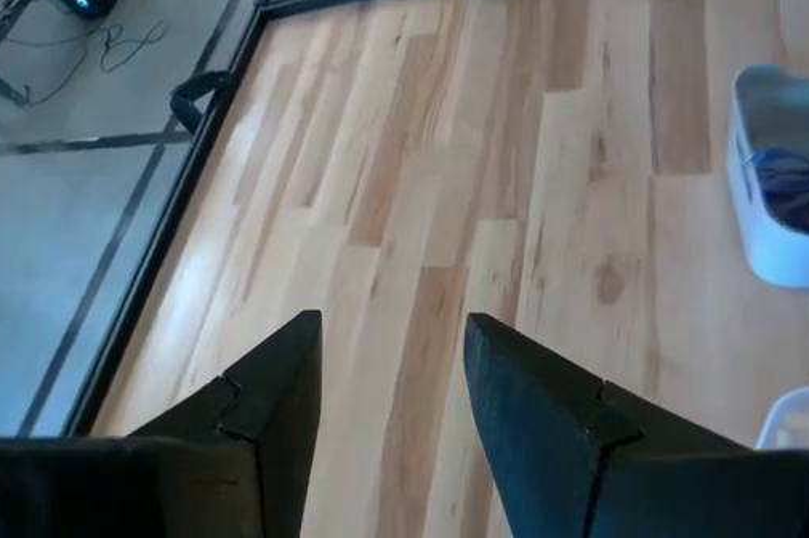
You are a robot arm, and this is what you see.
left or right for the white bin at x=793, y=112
Right.
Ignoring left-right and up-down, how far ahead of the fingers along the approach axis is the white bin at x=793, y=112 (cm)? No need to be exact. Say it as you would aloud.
Twenty-eight centimetres.
